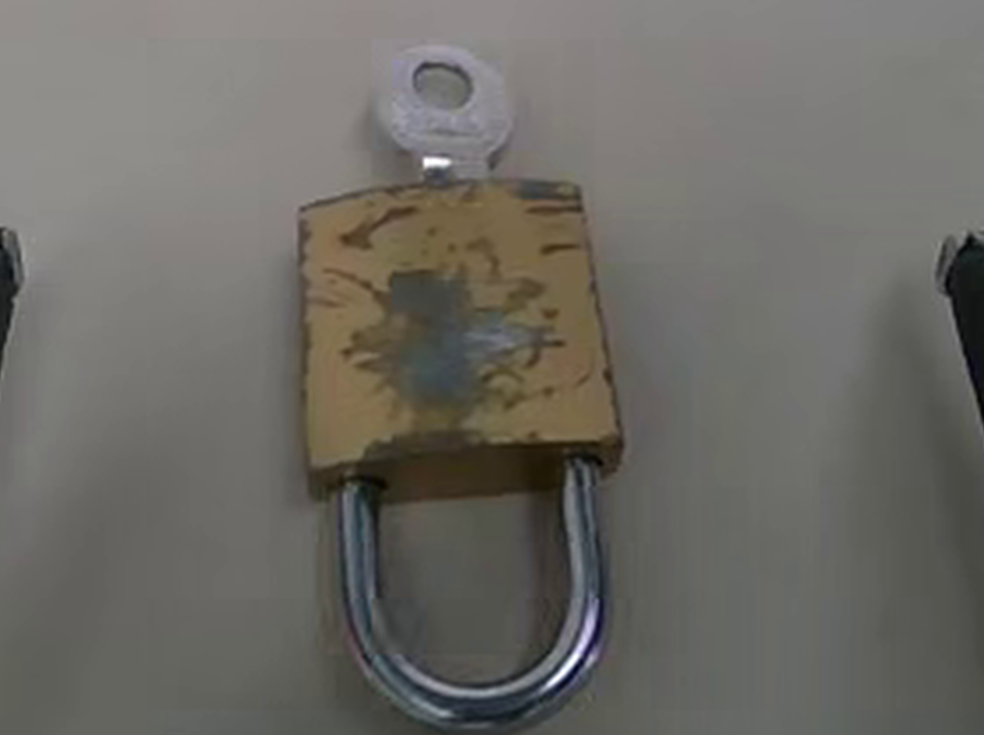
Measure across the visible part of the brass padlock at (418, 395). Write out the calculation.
True size ≈ 2.2 cm
Edge pixels: (307, 414), (607, 364)
Size in the image = √((607 − 307)² + (414 − 364)²) = 304 px
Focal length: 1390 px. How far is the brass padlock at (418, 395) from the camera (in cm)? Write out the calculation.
Distance from the camera = focal length × true size / size in the image = 1390 × 2.2 / 304 = 10.1 cm
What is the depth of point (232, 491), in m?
0.11
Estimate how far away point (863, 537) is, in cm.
10.0
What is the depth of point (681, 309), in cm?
11.2
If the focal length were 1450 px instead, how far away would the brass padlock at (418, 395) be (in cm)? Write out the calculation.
Distance from the camera = focal length × true size / size in the image = 1450 × 2.2 / 304 = 10.5 cm
